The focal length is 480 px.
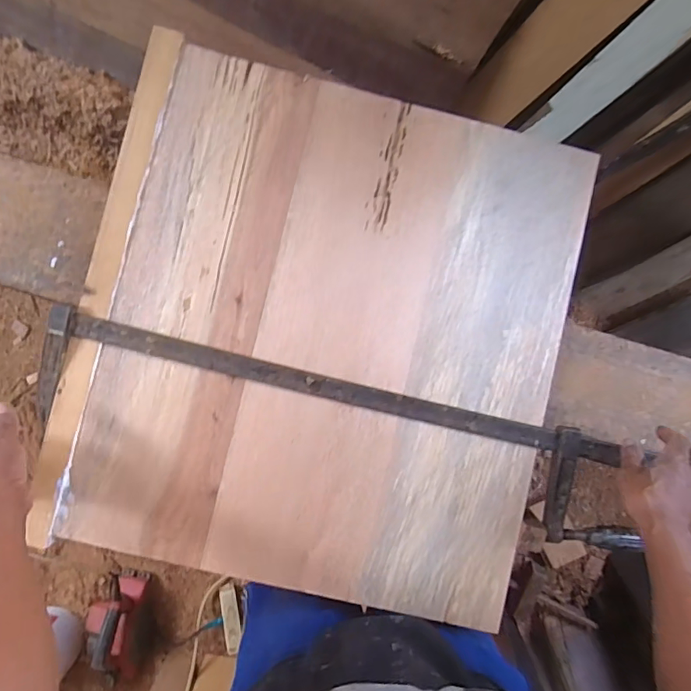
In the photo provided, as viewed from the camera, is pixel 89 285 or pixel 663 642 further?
pixel 89 285

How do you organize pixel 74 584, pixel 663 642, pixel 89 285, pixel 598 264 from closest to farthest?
pixel 663 642 → pixel 89 285 → pixel 598 264 → pixel 74 584

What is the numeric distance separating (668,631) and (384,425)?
366 mm

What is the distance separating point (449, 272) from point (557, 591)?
1.052 metres

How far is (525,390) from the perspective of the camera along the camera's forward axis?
67.0cm

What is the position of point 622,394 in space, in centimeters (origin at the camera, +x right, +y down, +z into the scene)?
(40.7, 7.3, 70.0)

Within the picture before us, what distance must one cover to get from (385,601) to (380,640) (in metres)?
0.083

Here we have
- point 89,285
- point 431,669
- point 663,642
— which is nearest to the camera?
point 663,642

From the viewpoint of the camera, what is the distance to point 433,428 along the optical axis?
0.657m

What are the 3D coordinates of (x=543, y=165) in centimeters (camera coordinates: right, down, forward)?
(28.3, -25.7, 67.8)

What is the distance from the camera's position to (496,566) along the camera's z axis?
660mm

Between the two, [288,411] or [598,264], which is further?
[598,264]

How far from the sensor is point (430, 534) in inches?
25.80

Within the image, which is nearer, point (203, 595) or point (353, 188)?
point (353, 188)

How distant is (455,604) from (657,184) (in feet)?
2.536

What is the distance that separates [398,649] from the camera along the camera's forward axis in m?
0.548

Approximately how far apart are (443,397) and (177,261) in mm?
412

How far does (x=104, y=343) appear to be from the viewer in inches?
24.94

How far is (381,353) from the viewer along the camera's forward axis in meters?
0.664

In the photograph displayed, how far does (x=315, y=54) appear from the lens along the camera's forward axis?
0.852 m

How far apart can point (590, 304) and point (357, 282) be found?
744 millimetres

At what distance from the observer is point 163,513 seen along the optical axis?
0.637 m

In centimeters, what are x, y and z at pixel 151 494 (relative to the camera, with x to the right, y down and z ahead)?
(-26.0, 20.0, 63.7)
